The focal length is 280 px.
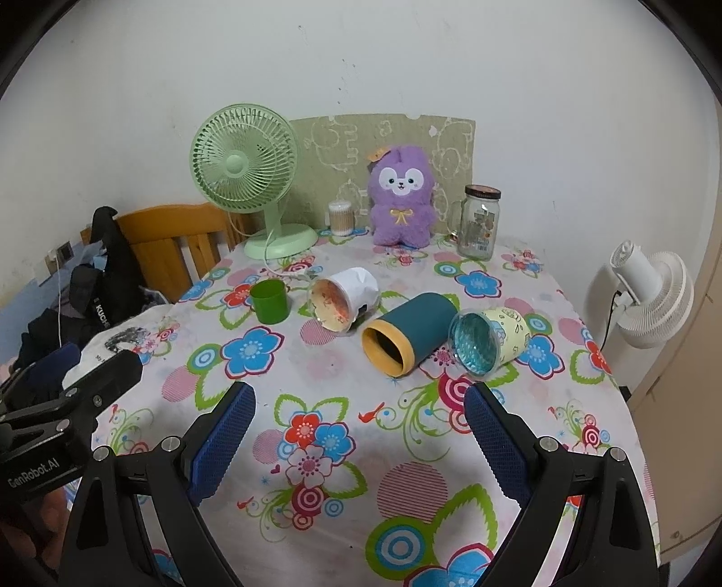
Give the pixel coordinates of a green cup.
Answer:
(270, 300)

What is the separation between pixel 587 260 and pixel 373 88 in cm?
72.6

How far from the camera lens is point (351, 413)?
0.26 m

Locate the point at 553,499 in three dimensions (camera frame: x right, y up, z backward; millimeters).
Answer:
(49, -48, -44)

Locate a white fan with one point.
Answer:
(650, 298)

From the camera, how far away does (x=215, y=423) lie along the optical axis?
8.0cm

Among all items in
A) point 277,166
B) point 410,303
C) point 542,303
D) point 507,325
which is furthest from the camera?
point 277,166

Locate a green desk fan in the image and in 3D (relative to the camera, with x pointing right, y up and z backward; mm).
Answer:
(246, 176), at (-199, 234, -423)

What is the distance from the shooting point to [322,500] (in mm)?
188

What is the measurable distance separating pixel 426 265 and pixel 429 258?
3.1 cm

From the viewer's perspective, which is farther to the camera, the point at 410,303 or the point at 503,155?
the point at 503,155

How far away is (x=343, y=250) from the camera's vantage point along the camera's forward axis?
57.4 cm

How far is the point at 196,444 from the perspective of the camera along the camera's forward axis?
6.8cm

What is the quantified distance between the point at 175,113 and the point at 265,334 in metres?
0.73

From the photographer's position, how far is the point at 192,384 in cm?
29.1

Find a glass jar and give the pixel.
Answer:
(479, 220)

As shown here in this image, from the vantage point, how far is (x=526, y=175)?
1.705 ft

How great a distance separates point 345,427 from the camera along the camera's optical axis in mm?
249

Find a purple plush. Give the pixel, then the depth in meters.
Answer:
(400, 198), 0.521 meters

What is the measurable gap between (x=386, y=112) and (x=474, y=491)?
669mm

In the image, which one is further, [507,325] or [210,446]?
[507,325]

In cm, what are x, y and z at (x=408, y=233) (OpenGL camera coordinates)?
(10.2, 15.4, -54.9)
